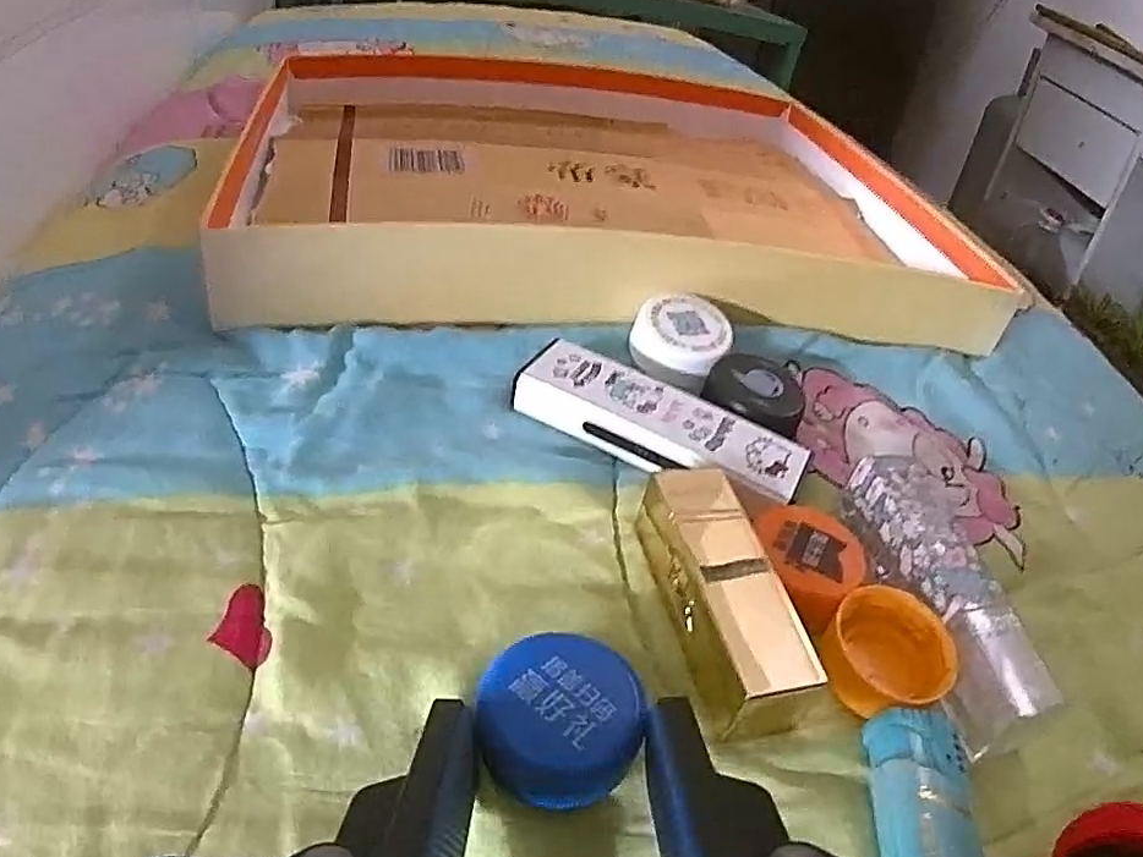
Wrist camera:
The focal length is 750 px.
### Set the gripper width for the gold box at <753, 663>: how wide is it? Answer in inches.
Just about 0.9 inches.

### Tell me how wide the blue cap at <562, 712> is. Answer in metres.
Somewhere near 0.028 metres.

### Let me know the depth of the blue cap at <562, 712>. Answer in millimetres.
About 118 millimetres.

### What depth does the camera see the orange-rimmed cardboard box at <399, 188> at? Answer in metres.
That's 0.271 metres.

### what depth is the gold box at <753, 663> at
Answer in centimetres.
Roughly 13.6 centimetres.

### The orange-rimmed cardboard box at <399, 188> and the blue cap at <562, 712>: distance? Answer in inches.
It comes to 9.1 inches.

